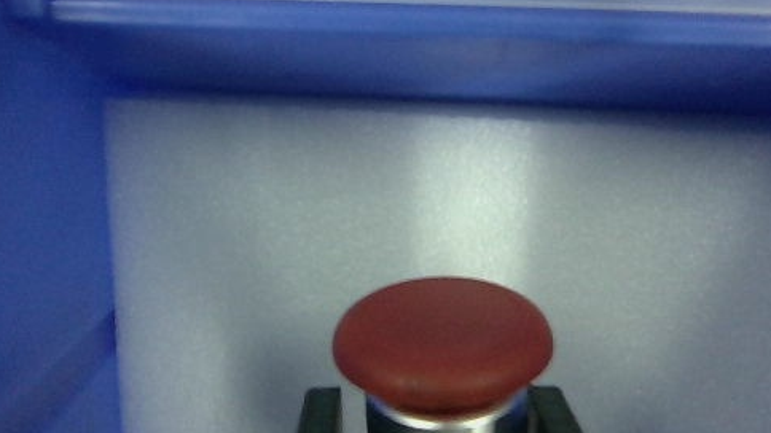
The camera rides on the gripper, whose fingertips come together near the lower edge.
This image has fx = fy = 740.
What's the depth of the red button seen at [435, 347] in this frame in cm? Return JSON. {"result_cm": 13.4}
In the image seen by the wrist camera, must the arm shift upward or downward to aim at the red button seen at [435, 347]? Return JSON. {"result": "up"}
